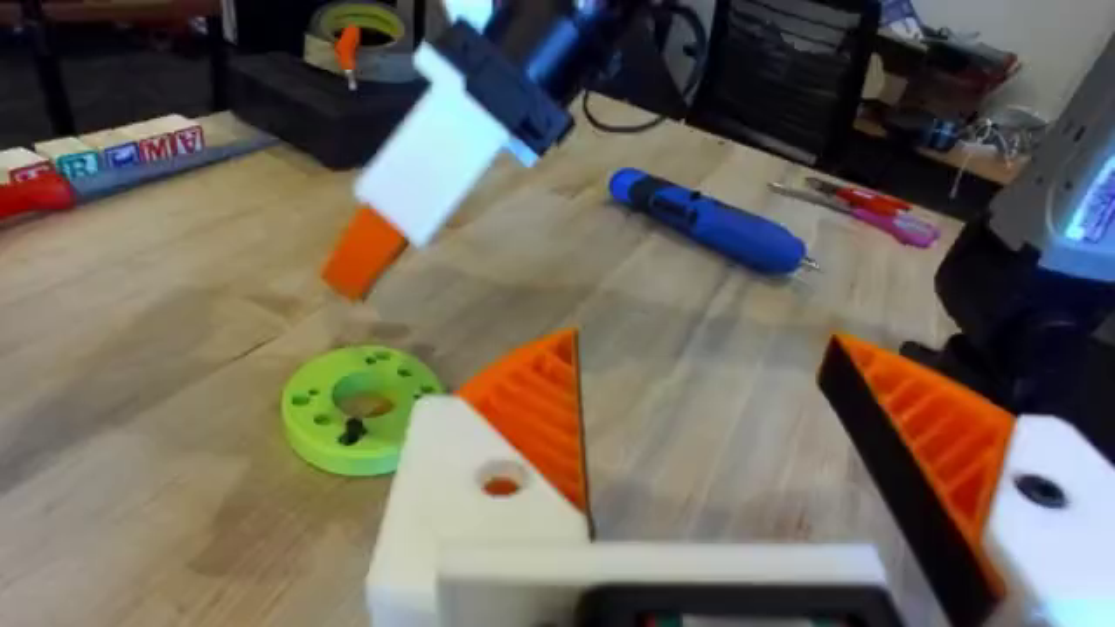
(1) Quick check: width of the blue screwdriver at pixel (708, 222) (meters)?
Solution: ~0.045 m
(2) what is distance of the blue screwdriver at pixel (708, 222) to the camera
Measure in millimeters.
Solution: ~609 mm
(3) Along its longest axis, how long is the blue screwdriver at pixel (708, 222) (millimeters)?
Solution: ~206 mm
